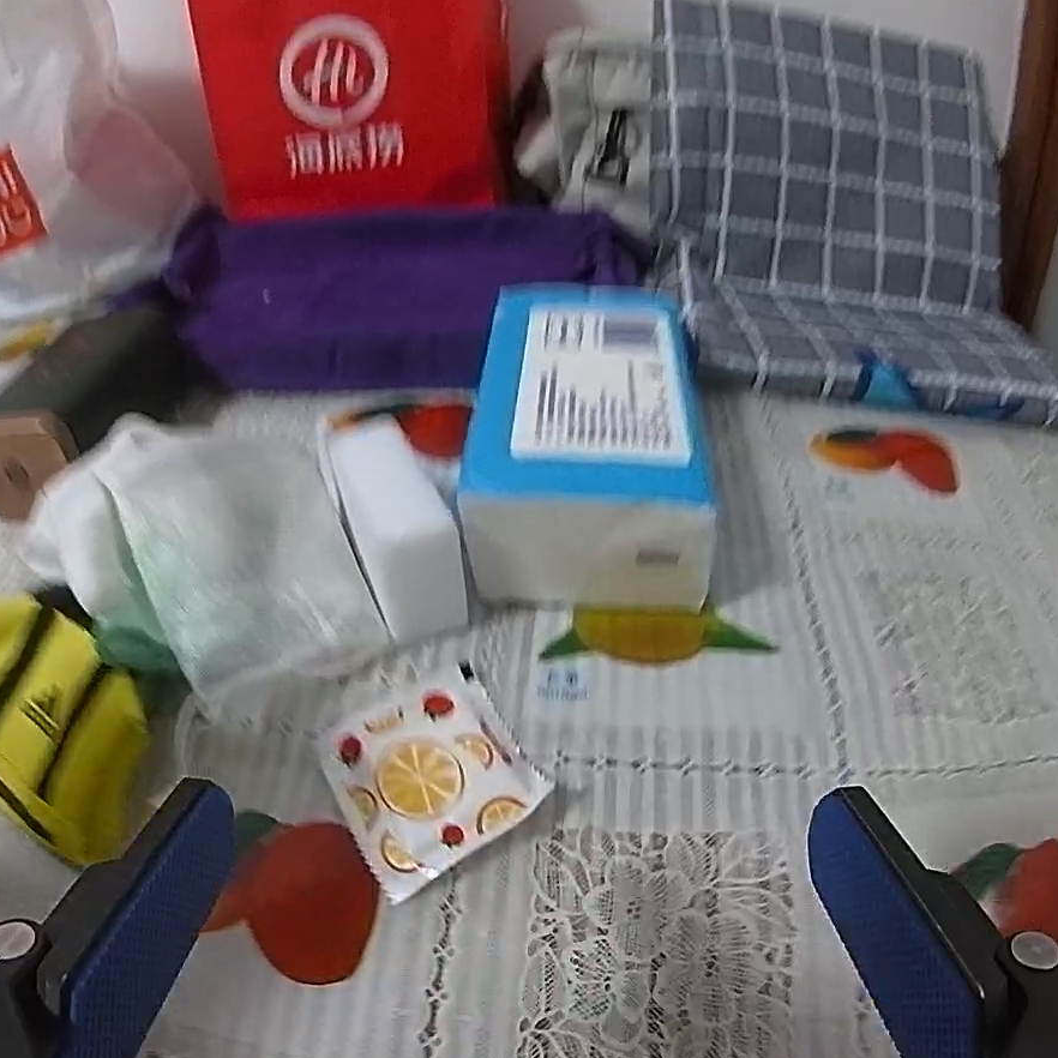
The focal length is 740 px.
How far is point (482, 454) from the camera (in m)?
0.260
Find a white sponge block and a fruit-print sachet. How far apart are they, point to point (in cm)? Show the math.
White sponge block: at (402, 529), depth ≈ 24.3 cm
Fruit-print sachet: at (430, 777), depth ≈ 22.9 cm
Difference across the image ≈ 8.0 cm
Depth difference = 24.3 - 22.9 = 1.4 cm
Distance = sqrt(difference across the image^2 + depth difference^2) = sqrt(8.0^2 + 1.4^2) = 8.1 cm
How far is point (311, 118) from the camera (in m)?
0.468
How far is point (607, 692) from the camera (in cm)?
25.5
